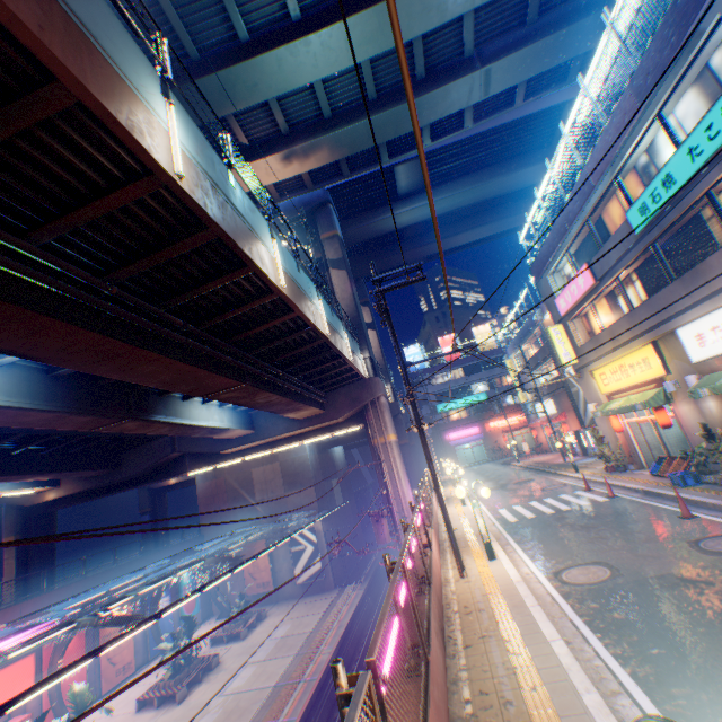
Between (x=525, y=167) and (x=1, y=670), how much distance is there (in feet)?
157

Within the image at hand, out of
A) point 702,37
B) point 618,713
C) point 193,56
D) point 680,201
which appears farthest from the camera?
point 193,56

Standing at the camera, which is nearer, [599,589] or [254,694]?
[599,589]

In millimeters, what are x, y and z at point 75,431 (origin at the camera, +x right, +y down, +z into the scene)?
(-16822, 4147, 21234)

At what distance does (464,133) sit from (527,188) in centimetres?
1193

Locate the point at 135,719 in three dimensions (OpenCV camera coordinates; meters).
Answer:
(-11.86, 18.88, 19.03)

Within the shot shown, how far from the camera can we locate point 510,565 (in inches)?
385

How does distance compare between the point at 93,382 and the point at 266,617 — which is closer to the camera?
the point at 93,382

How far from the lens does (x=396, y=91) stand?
22.0 meters

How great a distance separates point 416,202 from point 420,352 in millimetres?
30369

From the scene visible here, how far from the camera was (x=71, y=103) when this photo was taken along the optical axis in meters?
5.18

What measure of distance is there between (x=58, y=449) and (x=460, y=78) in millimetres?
33883

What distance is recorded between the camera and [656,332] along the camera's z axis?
539 inches

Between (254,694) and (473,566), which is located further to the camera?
(254,694)

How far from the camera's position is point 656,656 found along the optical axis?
5371mm

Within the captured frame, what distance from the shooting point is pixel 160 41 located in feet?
24.7

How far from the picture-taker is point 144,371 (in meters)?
11.2

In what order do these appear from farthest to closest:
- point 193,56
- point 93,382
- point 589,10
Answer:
1. point 589,10
2. point 193,56
3. point 93,382

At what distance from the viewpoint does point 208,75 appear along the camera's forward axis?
1767cm

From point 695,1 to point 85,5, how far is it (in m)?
13.3

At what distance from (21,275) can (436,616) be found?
32.5 ft

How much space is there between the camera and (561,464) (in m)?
27.5

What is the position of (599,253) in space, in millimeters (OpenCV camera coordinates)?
(10374, -4684, 15695)
